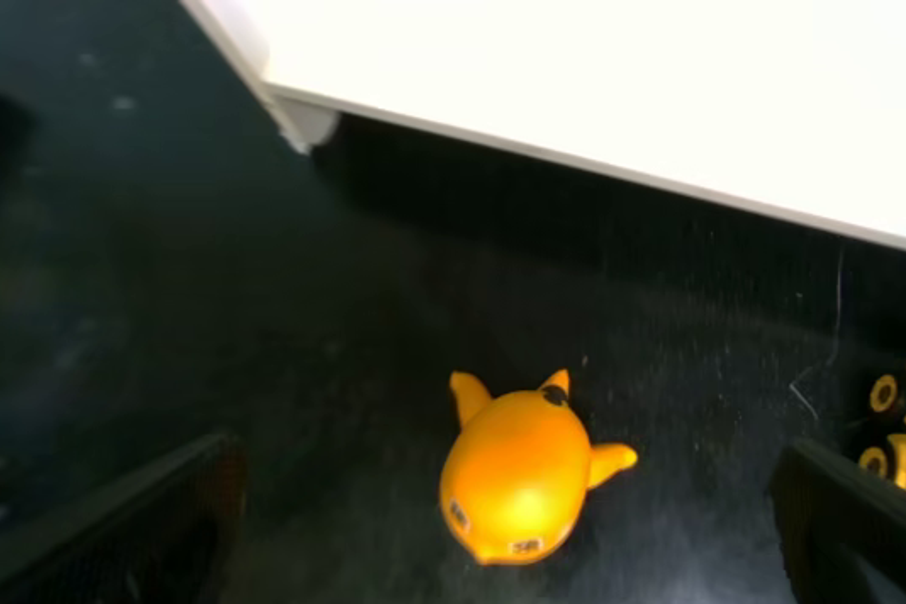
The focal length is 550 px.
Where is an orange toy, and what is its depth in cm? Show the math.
Position in the image: (523, 469)
Edge pixels: (537, 391), (539, 559)
Apparent size = sqrt((539 - 537)^2 + (559 - 391)^2) = 168 px
Actual size: about 6.5 cm
Depth = focal length * actual size / apparent size = 550 * 6.5 / 168 = 21.3 cm
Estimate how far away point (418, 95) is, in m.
0.30
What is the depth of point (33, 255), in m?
0.41
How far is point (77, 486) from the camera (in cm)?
35.4
